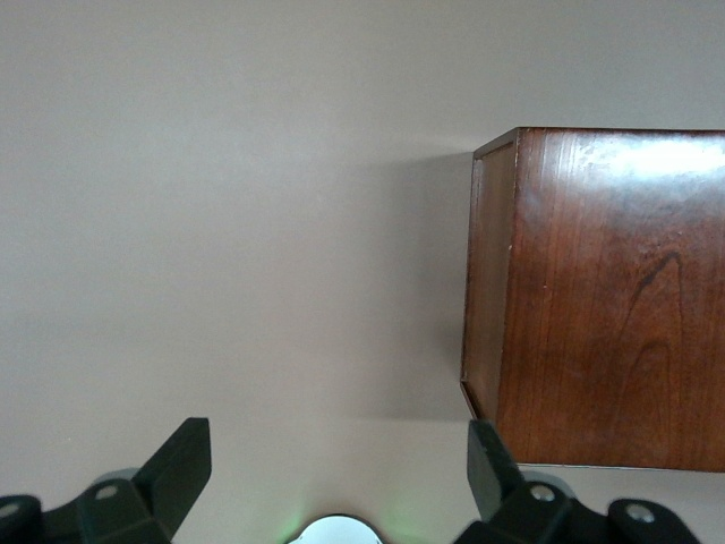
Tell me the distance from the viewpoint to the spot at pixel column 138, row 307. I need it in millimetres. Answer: Somewhere near 673 mm.
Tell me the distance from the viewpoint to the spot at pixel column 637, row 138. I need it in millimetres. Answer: 403 mm.
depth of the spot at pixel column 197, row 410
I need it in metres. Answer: Around 0.698 m.
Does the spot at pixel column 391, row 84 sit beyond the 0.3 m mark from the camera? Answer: yes
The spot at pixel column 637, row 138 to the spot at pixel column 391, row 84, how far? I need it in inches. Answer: That's roughly 12.8 in.
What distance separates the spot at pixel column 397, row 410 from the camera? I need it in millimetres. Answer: Looks like 682 mm.
